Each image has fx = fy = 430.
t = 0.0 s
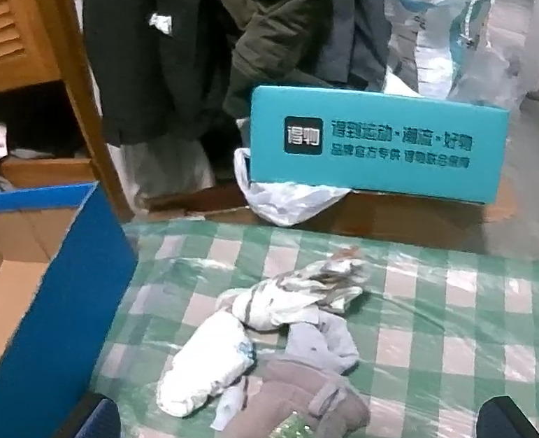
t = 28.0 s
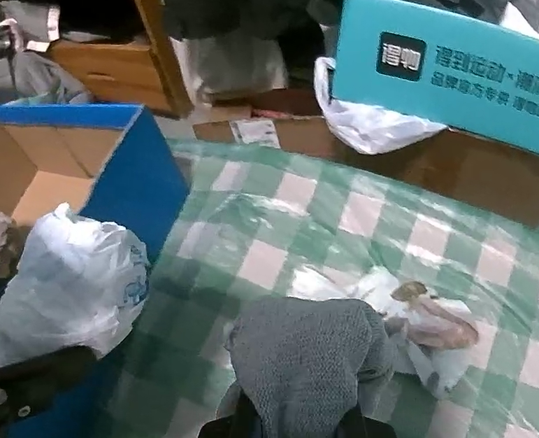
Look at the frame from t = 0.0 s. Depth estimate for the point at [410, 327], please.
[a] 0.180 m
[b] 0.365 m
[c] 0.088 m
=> [b]
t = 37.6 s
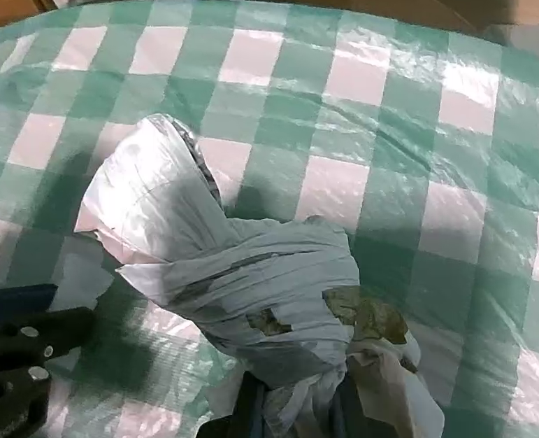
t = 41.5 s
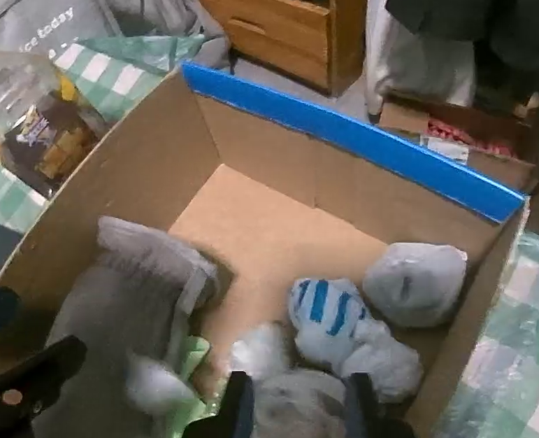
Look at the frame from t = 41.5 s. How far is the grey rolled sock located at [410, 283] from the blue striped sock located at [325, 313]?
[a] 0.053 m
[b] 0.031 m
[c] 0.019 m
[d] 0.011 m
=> [a]
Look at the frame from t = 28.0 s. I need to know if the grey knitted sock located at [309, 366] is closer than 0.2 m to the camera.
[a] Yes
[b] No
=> [a]
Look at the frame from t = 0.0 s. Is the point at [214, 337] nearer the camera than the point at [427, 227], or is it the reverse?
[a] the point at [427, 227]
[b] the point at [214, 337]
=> [b]
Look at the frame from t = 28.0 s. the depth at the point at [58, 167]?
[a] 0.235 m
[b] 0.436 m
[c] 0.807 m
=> [b]
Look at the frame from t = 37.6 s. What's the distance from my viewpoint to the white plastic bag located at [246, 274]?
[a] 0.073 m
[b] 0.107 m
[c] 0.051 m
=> [b]
